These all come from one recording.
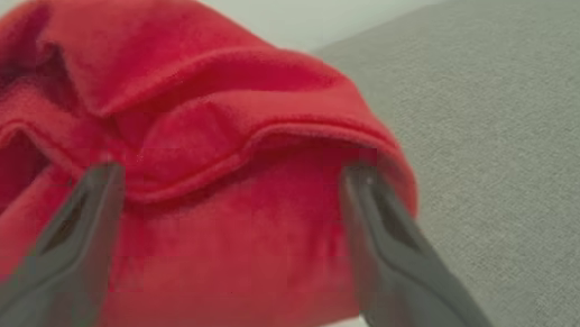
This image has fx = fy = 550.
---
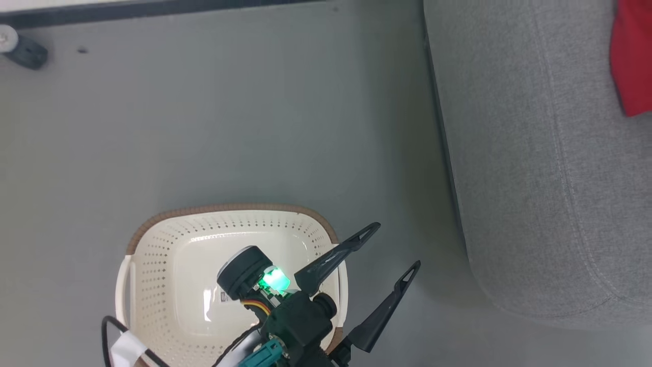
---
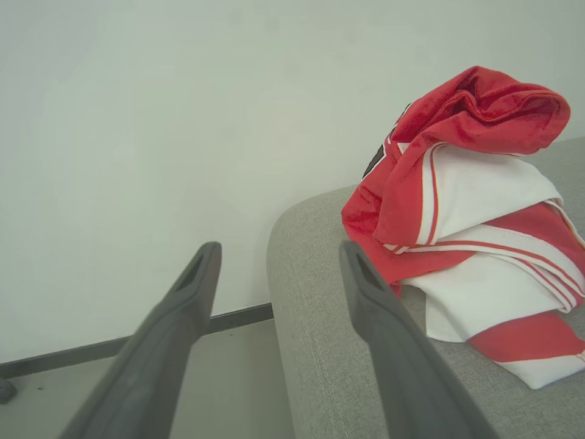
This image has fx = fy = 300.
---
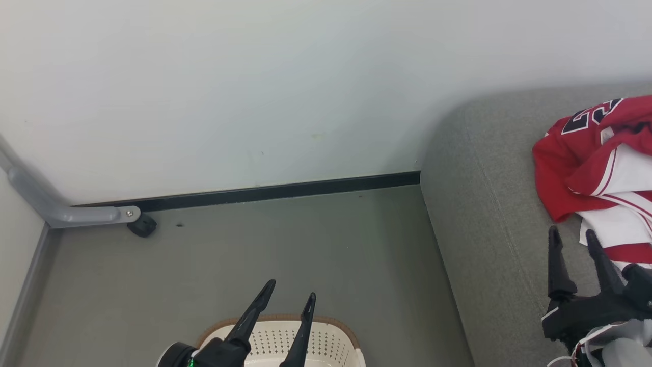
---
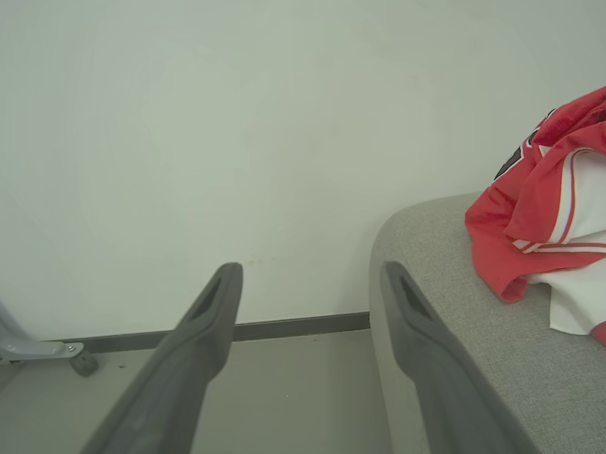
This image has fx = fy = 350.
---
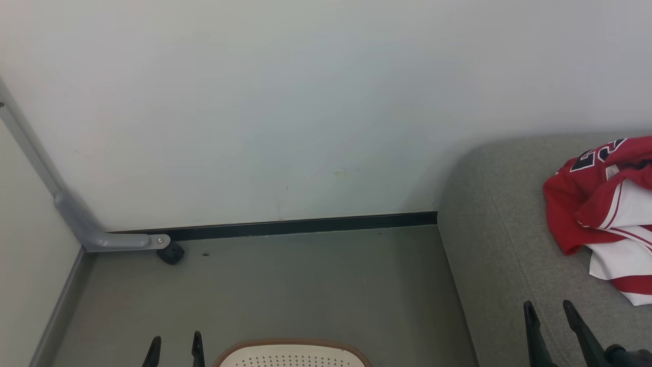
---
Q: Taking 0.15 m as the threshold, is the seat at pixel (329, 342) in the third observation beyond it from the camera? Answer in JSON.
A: {"answer": true}
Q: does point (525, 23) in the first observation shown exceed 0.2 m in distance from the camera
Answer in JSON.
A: {"answer": true}
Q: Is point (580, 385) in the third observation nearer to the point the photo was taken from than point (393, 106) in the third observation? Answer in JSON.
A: {"answer": true}
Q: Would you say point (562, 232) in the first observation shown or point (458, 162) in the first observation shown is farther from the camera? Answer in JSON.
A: {"answer": "point (458, 162) in the first observation shown"}
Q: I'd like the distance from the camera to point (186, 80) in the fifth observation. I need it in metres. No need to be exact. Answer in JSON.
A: {"answer_m": 0.60}
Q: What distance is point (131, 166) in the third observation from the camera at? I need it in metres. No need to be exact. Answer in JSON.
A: {"answer_m": 0.53}
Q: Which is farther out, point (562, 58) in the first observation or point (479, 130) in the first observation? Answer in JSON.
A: {"answer": "point (562, 58) in the first observation"}
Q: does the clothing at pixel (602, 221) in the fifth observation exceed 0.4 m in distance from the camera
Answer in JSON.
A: {"answer": false}
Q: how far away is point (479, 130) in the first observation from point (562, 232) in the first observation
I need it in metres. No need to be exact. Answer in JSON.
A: {"answer_m": 0.08}
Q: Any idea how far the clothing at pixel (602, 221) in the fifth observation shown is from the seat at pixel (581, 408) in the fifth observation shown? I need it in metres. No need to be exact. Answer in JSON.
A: {"answer_m": 0.16}
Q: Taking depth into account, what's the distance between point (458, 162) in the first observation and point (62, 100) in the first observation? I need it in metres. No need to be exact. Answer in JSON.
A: {"answer_m": 0.22}
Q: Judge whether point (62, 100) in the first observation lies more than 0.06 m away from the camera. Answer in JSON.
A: {"answer": true}
